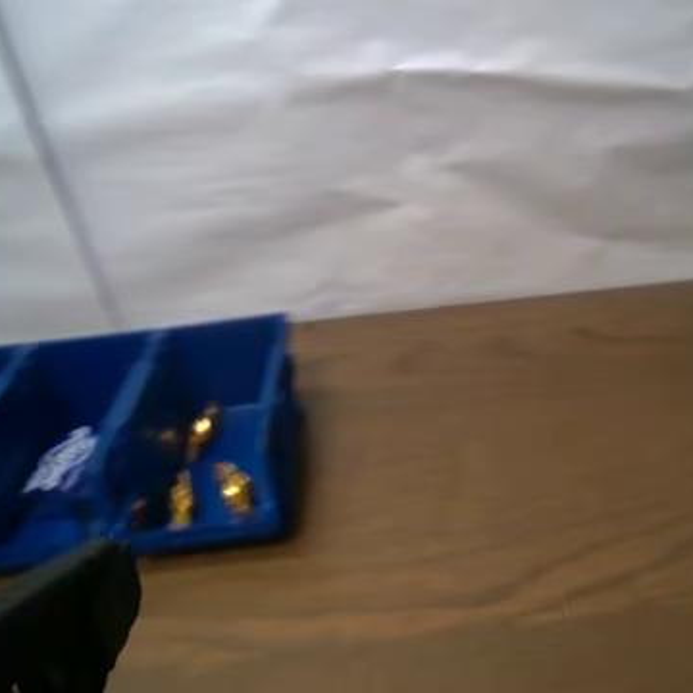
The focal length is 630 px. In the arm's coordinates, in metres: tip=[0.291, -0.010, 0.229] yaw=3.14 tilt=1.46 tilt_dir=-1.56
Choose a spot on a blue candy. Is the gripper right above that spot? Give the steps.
Blue candy: pixel (64, 459)
Spot straight below the gripper: below the picture
Offset right in the picture ~ -0.286 m
Offset up in the picture ~ 0.254 m
Picture right, in the arm's axes = (cos(yaw), sin(yaw)) = (cos(3.14), sin(3.14)) = (-1.000, 0.002)
Picture up, in the arm's axes = (-sin(yaw), cos(yaw)) = (-0.002, -1.000)
Move = offset right * picture right + offset up * picture up = -0.286 * (-1.000, 0.002) + 0.254 * (-0.002, -1.000) = (0.285, -0.255) m
Goal = tip + move = (0.291, -0.010) + (0.285, -0.255) = (0.576, -0.265) m
Length of the move = sqrt(0.285**2 + (-0.255)**2) = 0.382 m
Lined up (within 0.02 m)? 0.382 >= 0.02, so no
